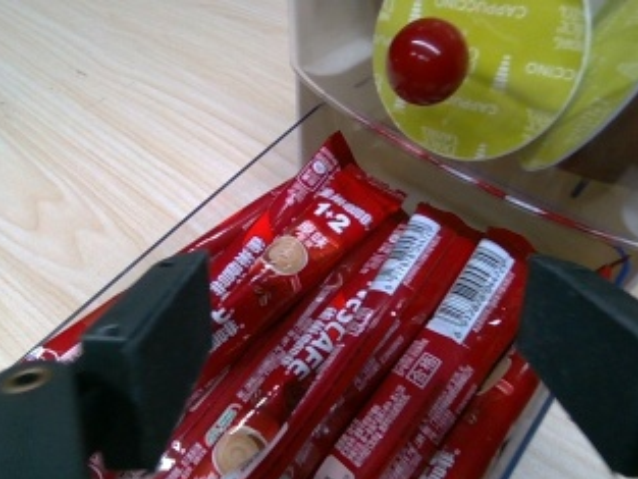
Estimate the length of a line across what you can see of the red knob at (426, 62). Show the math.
Physical span ≈ 1.6 cm
Opposite edges: (388, 62), (467, 62)
Span in pixels = 467 - 388 = 79 px
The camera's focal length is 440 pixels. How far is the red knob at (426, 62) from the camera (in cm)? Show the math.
Distance = focal length * physical span / span in pixels = 440 * 1.6 / 79 = 8.9 cm
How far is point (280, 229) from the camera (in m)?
0.151
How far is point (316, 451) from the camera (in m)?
0.113
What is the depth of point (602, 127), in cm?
9.1
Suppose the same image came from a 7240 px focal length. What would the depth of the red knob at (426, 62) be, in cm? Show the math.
Distance = focal length * physical span / span in pixels = 7240 * 1.6 / 79 = 146.6 cm
